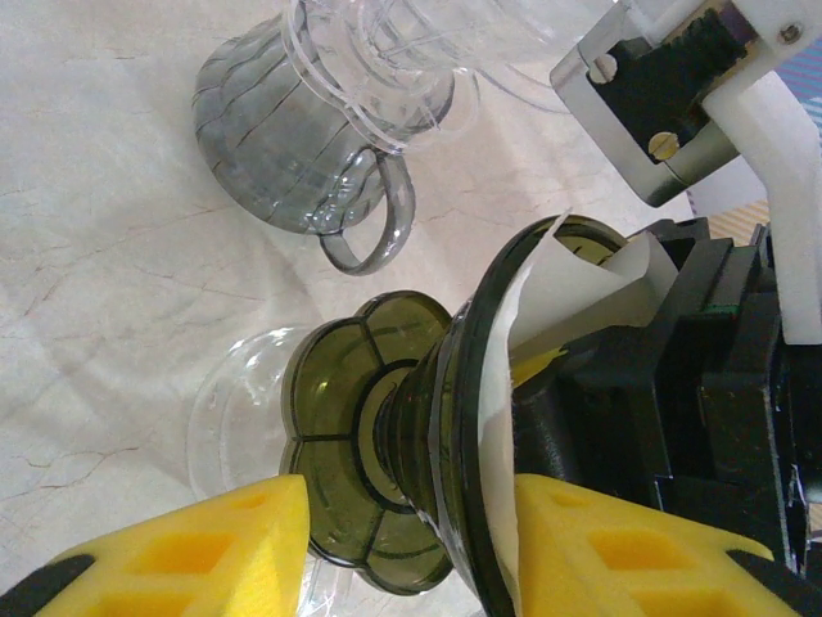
Q1. Would the centre of the photo get closer to the white coffee filter located at (x=573, y=291) if the white coffee filter located at (x=573, y=291) were nudged slightly leftward?
A1. yes

Q2. Does moving the white coffee filter located at (x=573, y=291) a short way to the right in the image take it farther from the dripper located at (x=373, y=474)?
A2. yes

